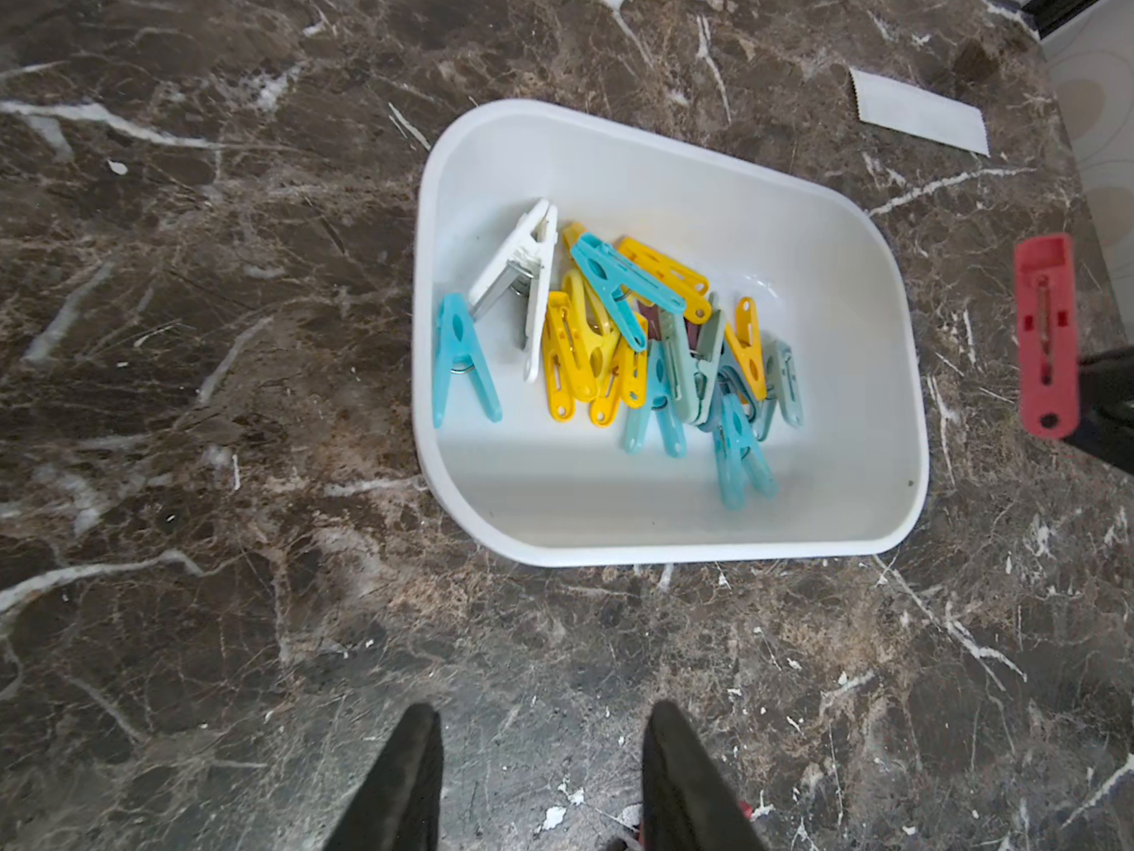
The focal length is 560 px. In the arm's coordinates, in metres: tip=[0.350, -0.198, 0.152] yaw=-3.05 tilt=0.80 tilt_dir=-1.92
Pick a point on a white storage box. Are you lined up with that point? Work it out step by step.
White storage box: pixel (544, 489)
Where the gripper would land if lowered vertically: (399, 639)
Error right in the image ≈ 0.062 m
Error up in the image ≈ 0.059 m
Image right, in the arm's axes = (cos(yaw), sin(yaw)) = (cos(-3.05), sin(-3.05)) = (-0.996, -0.091)
Image up, in the arm's axes = (-sin(yaw), cos(yaw)) = (0.091, -0.996)
Move = error right * image right + error up * image up = 0.062 * (-0.996, -0.091) + 0.059 * (0.091, -0.996) = (-0.056, -0.064) m
New position = tip + move = (0.350, -0.198) + (-0.056, -0.064) = (0.294, -0.262) m
Distance to move = sqrt((-0.056)^2 + (-0.064)^2) = 0.085 m
Lined up (within 0.02 m)? 0.085 >= 0.02, so no
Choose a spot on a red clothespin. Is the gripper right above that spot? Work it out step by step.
Red clothespin: pixel (1046, 268)
Where the gripper would land if lowered vertically: (399, 639)
Error right in the image ≈ 0.158 m
Error up in the image ≈ 0.107 m
Image right, in the arm's axes = (cos(yaw), sin(yaw)) = (cos(-3.05), sin(-3.05)) = (-0.996, -0.091)
Image up, in the arm's axes = (-sin(yaw), cos(yaw)) = (0.091, -0.996)
Move = error right * image right + error up * image up = 0.158 * (-0.996, -0.091) + 0.107 * (0.091, -0.996) = (-0.148, -0.121) m
New position = tip + move = (0.350, -0.198) + (-0.148, -0.121) = (0.202, -0.319) m
Distance to move = sqrt((-0.148)^2 + (-0.121)^2) = 0.191 m
Lined up (within 0.02 m)? 0.191 >= 0.02, so no
